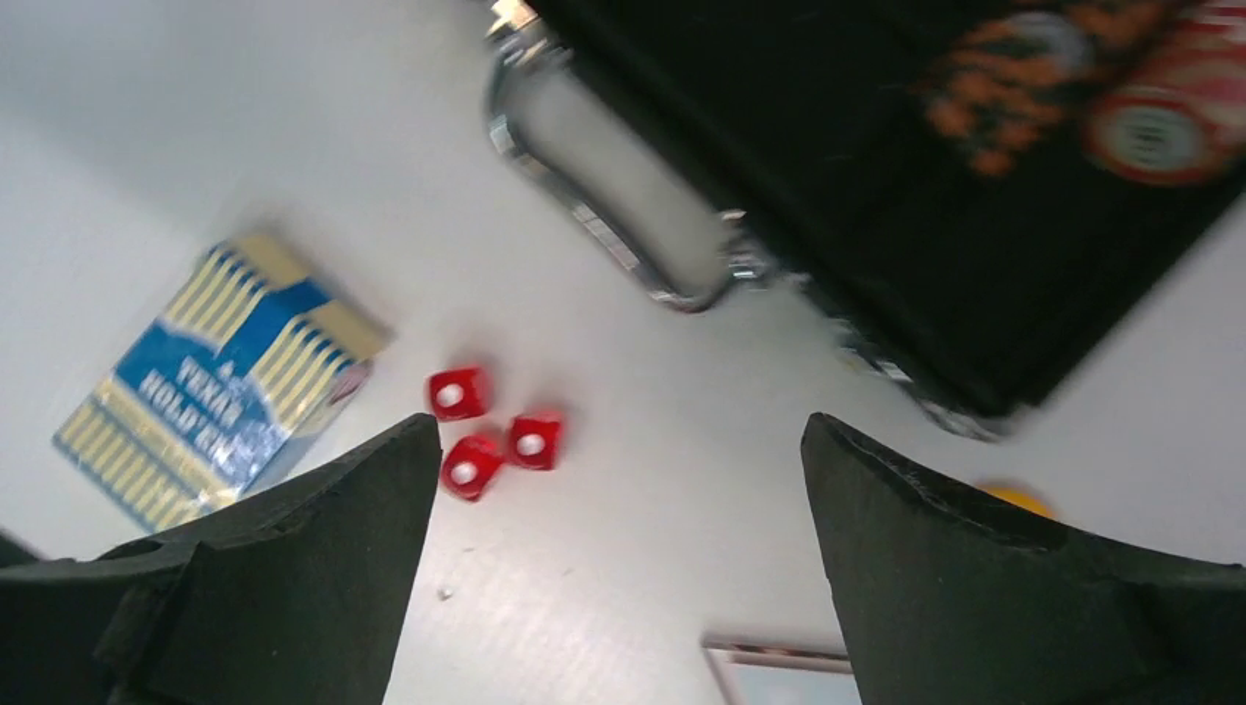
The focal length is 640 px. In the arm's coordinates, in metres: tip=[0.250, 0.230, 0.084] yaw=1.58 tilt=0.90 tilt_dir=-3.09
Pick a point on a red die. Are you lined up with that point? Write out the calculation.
Red die: pixel (460, 388)
Going straight down, the gripper lands at: (634, 400)
Error right in the image ~ -0.059 m
Error up in the image ~ 0.005 m
Image right, in the arm's axes = (cos(yaw), sin(yaw)) = (cos(1.58), sin(1.58)) = (-0.009, 1.000)
Image up, in the arm's axes = (-sin(yaw), cos(yaw)) = (-1.000, -0.009)
Move = error right * image right + error up * image up = -0.059 * (-0.009, 1.000) + 0.005 * (-1.000, -0.009) = (-0.004, -0.059) m
Goal = tip + move = (0.250, 0.230) + (-0.004, -0.059) = (0.246, 0.171) m
Length of the move = sqrt((-0.004)**2 + (-0.059)**2) = 0.059 m
Lined up (within 0.02 m)? 0.059 >= 0.02, so no
